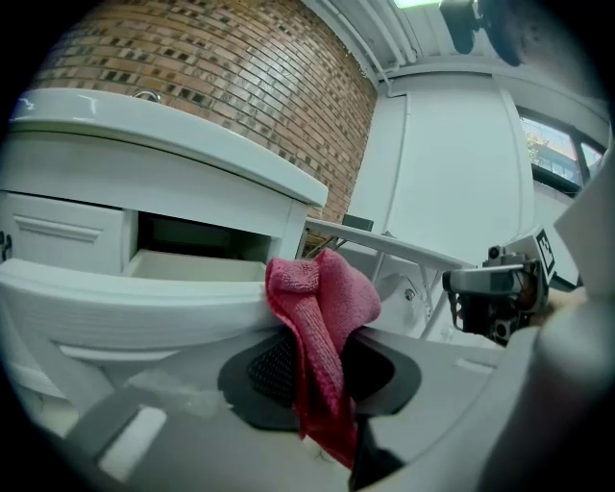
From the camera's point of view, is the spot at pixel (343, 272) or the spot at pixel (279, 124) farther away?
the spot at pixel (279, 124)
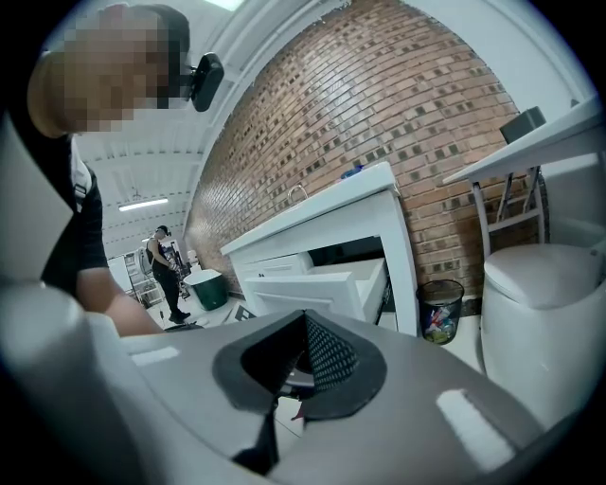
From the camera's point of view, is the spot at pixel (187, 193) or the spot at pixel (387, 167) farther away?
the spot at pixel (187, 193)
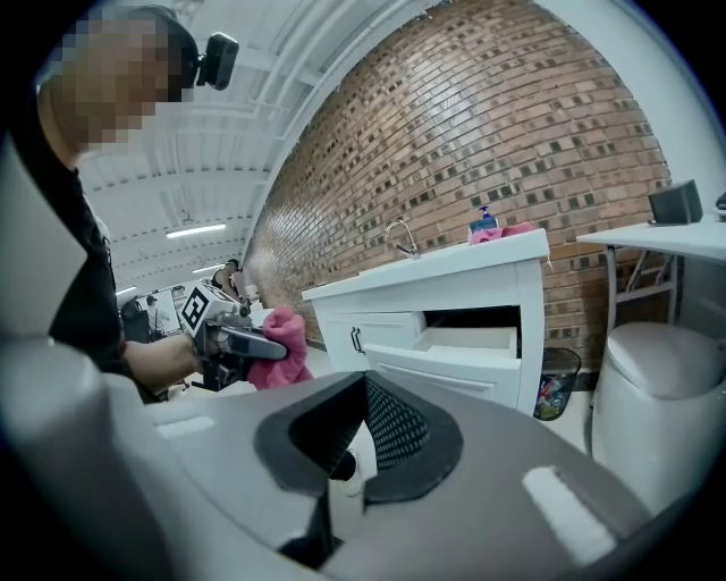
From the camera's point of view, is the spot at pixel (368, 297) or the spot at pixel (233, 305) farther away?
the spot at pixel (368, 297)
